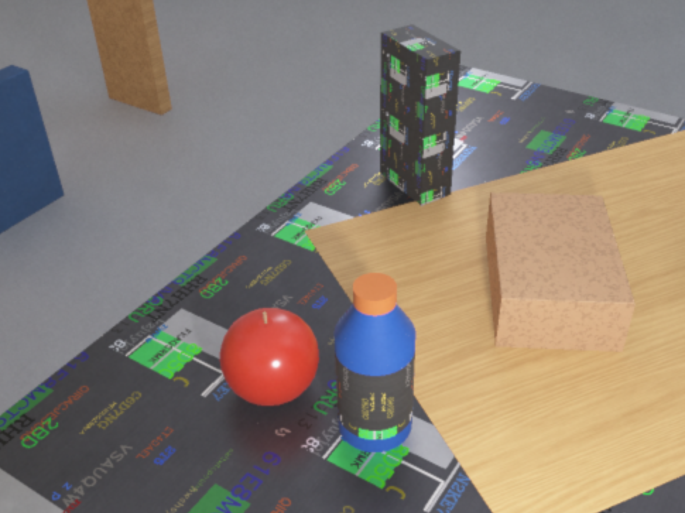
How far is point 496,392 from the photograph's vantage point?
0.643 m

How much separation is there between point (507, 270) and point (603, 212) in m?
0.134

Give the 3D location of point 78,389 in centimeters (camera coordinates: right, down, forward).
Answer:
(-21.8, 11.0, 66.0)

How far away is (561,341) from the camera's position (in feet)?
2.207

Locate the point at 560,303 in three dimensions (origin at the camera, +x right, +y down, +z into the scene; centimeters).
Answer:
(17.9, 3.8, 64.7)

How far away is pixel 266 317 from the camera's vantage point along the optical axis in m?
0.607

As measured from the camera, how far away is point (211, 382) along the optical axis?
0.662 meters

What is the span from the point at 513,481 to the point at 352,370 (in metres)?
0.146

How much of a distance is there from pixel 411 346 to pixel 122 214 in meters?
2.119

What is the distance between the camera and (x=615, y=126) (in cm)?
99.0

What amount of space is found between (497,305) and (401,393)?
0.150m

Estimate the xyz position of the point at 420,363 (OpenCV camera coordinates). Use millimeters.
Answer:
(66, 91, 671)

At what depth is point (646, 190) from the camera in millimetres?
873

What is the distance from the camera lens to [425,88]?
77.4 cm

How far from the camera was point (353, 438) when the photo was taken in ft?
1.961

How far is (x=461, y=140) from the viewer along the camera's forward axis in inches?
38.22
